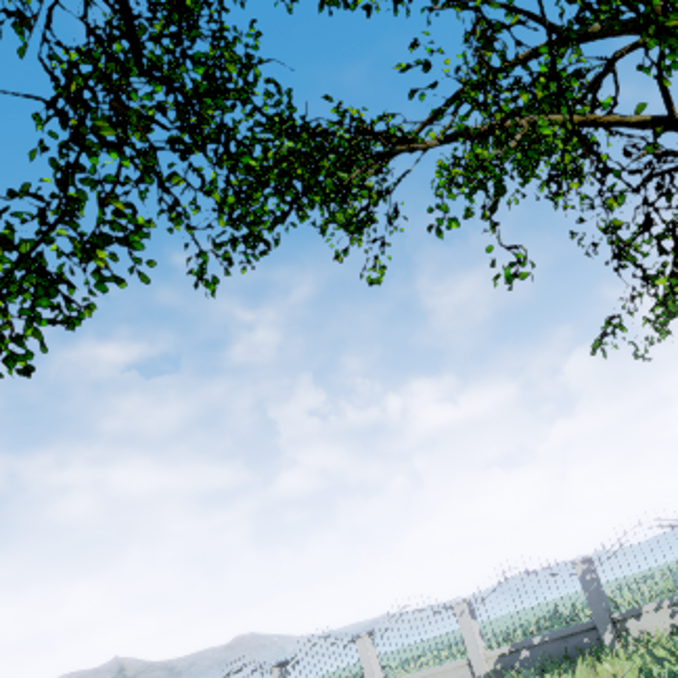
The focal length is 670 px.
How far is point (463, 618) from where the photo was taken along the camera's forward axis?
50.6ft

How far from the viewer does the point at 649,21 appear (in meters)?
11.5

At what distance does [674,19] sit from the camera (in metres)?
11.2

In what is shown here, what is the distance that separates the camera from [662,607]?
42.0 ft

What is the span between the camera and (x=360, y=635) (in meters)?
17.1

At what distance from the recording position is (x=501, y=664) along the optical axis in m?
14.7
